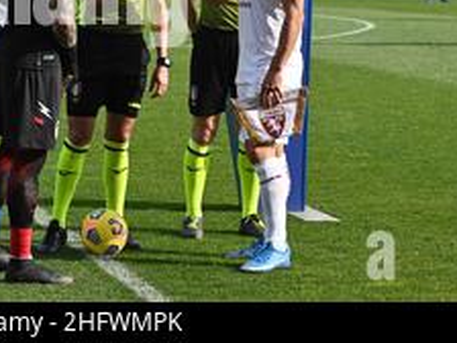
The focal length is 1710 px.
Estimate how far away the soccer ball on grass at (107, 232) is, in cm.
896.1
